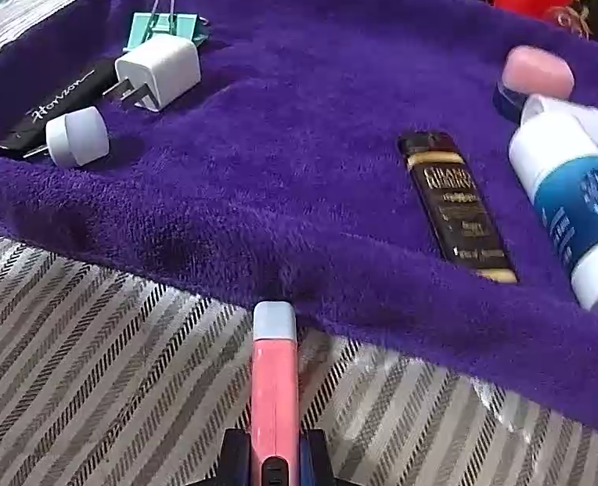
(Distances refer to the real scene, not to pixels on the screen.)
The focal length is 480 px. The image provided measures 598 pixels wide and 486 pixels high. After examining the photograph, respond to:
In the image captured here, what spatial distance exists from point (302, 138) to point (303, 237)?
88mm

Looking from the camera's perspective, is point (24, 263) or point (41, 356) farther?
point (24, 263)

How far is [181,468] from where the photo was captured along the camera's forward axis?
0.12m

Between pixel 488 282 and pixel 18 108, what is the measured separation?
22.7cm

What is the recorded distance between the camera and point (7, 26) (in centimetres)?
32.7

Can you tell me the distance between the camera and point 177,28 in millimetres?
240

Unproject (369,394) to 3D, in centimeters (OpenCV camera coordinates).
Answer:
(2.0, 4.2, 13.1)

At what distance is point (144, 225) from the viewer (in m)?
0.13

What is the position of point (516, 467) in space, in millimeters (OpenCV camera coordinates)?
(63, 61, 116)

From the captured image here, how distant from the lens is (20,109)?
0.21m

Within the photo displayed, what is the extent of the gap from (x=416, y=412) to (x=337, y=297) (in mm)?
40

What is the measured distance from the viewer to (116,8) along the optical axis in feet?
0.86

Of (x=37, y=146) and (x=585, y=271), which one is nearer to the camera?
(x=585, y=271)

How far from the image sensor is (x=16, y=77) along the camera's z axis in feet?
0.69

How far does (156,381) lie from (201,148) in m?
0.10

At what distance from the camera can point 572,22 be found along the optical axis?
253 mm

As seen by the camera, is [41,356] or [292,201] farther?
[292,201]

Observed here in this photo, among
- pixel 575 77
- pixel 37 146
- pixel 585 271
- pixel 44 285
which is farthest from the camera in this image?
pixel 575 77

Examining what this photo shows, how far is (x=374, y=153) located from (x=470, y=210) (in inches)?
1.97

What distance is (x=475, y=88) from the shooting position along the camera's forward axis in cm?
23.3

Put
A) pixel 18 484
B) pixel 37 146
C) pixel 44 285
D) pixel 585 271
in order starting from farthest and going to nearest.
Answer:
pixel 37 146 > pixel 44 285 > pixel 585 271 > pixel 18 484

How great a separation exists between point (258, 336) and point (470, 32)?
0.22m

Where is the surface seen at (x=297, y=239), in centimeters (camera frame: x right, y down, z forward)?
(0.0, -0.1, 12.1)
